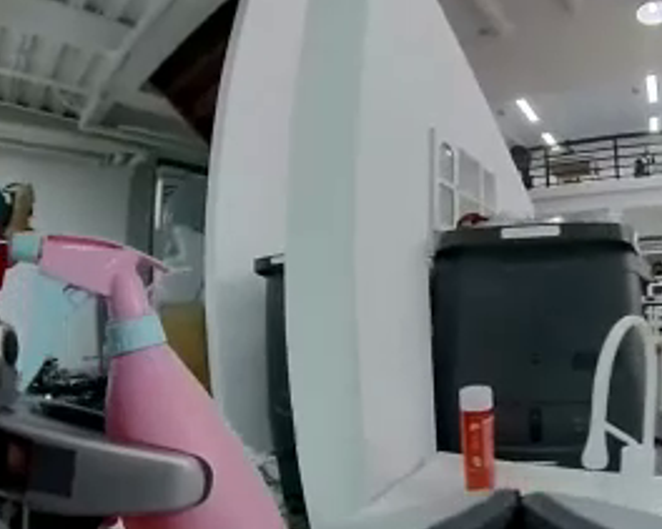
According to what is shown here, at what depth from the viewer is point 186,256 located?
91.86 inches

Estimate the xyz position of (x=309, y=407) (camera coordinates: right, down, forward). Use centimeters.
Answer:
(-5.7, 29.2, 79.8)

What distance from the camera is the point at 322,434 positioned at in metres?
0.77

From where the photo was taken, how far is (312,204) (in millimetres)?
807

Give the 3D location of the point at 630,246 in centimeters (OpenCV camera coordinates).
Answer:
(64.6, -5.8, 66.3)

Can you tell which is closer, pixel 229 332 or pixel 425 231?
pixel 425 231

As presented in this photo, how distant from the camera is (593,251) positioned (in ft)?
2.31

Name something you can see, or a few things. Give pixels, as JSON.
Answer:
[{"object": "bottle", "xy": [164, 424]}]

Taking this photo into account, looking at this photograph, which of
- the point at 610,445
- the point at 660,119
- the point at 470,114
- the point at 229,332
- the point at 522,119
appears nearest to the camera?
the point at 610,445

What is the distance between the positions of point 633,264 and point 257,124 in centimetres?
151.0

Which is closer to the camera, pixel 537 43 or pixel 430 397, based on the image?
pixel 430 397

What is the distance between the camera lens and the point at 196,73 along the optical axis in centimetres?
258.0

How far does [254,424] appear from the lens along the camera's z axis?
148.7 cm

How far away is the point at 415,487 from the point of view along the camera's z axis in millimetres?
674

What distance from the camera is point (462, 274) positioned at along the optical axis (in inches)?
34.19

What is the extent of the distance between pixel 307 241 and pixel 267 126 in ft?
3.46

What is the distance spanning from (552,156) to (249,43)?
5.38 m

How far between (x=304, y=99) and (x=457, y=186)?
1721 millimetres
